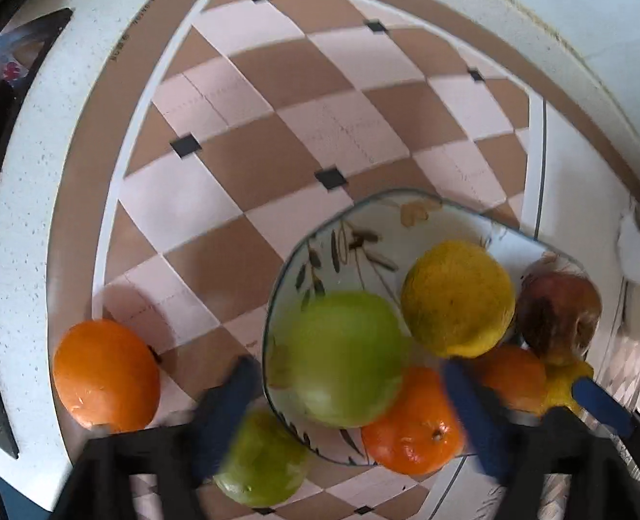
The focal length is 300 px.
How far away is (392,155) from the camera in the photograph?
6.42 inches

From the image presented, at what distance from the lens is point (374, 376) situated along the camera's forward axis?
0.350 ft

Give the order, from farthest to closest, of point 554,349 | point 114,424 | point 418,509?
1. point 418,509
2. point 554,349
3. point 114,424

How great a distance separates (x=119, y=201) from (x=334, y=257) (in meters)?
0.125

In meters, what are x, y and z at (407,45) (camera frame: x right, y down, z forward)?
(0.056, -0.150, 0.159)

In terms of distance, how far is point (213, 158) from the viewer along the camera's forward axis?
0.146m

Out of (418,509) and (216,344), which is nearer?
(216,344)

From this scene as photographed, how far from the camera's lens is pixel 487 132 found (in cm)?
17.4

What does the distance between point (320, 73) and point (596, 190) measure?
0.980 feet

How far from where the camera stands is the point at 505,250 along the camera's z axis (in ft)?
0.528

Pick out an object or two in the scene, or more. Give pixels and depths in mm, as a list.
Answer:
- green fruit (347, 359): 106 mm

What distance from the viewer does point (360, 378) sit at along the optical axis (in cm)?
10.5

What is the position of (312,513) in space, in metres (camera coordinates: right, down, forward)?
(-0.012, 0.201, 0.172)

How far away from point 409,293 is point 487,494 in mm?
288

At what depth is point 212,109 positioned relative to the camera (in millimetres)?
143

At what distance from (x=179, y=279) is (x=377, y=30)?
20.0 centimetres

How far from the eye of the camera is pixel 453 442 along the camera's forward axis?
4.71 inches

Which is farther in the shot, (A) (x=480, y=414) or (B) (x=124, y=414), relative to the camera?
(B) (x=124, y=414)
